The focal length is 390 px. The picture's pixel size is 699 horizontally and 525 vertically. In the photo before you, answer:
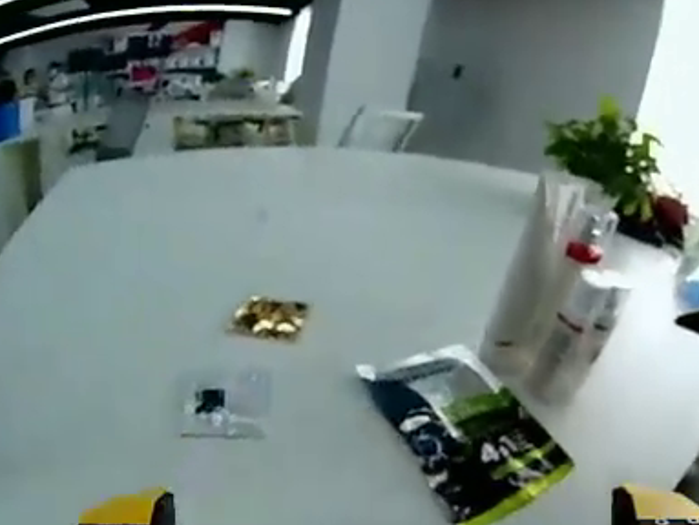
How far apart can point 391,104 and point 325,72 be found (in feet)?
1.920

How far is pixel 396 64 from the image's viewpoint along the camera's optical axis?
103.21 inches

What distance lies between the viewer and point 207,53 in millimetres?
4453

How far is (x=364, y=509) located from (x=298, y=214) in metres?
0.480

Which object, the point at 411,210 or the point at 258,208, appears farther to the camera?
the point at 411,210

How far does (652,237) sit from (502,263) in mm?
836

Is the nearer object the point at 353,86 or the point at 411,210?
the point at 411,210

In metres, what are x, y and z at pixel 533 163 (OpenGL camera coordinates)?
(1.293, 0.762, -2.502)

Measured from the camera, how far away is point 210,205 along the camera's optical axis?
0.612 meters

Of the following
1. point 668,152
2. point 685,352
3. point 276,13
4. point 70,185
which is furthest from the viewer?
point 276,13

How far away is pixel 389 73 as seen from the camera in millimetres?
2646

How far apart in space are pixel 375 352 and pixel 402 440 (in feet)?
0.317

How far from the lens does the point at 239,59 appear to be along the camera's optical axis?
4.909 metres

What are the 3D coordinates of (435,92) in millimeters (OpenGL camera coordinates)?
(717, 1539, -3143)

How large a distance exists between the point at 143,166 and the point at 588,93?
2.549m

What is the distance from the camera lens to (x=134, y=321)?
32.3 cm

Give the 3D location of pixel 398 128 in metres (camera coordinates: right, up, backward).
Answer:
(0.179, 0.521, -1.422)

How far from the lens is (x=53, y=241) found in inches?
17.89

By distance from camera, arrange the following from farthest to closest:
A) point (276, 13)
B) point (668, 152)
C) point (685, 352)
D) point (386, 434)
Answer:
point (276, 13) → point (668, 152) → point (685, 352) → point (386, 434)

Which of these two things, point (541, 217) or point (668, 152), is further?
point (668, 152)

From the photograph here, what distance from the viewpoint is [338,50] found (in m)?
2.401

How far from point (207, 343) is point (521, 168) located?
9.103 ft

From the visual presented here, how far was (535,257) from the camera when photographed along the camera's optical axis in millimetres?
274
